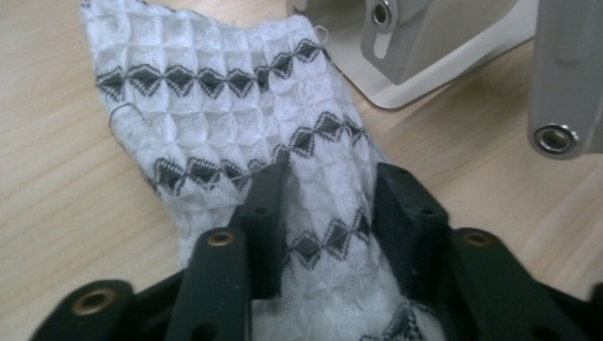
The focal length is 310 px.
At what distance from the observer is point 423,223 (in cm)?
7.1

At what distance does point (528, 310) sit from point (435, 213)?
0.026 meters

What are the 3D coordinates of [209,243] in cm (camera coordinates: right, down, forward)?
(-2.0, 1.6, 6.7)

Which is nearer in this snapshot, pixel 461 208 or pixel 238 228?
pixel 238 228

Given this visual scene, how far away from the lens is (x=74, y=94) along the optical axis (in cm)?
14.7

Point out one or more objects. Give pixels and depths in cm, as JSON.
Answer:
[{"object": "cloth", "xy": [235, 120], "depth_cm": 10.8}]

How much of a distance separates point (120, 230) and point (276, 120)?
7.2 cm

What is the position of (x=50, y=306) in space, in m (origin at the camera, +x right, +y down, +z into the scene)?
(-0.084, 0.045, 0.102)

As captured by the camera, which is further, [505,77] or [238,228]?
[505,77]

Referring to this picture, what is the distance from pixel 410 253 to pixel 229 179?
0.056m

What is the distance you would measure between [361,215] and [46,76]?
0.169 meters

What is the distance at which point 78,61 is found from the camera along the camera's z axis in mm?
157

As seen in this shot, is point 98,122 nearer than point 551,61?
No

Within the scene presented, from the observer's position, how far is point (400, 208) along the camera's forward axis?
0.077 metres

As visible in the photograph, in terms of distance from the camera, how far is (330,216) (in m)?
0.092

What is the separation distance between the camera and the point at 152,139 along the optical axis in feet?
0.307

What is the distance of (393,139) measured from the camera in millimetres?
134

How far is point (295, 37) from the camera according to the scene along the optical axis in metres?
0.124
